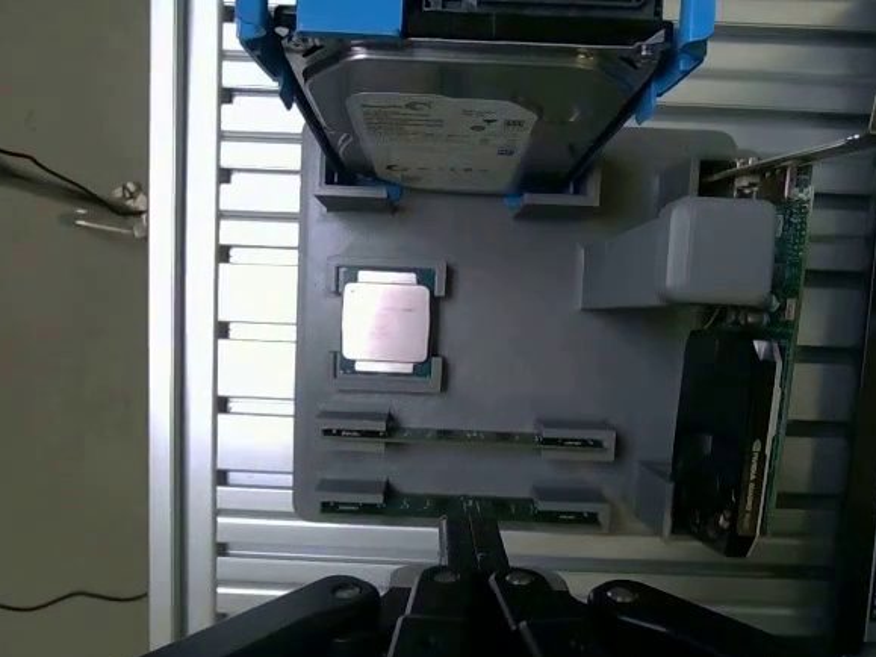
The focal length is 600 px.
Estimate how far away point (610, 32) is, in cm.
14.7
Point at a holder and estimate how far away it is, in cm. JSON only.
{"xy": [545, 373], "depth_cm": 30.4}
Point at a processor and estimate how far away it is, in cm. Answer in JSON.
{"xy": [383, 320], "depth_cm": 29.0}
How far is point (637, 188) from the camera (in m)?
0.296
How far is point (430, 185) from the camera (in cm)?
27.9
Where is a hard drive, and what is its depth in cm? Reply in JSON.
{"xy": [439, 123], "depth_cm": 19.7}
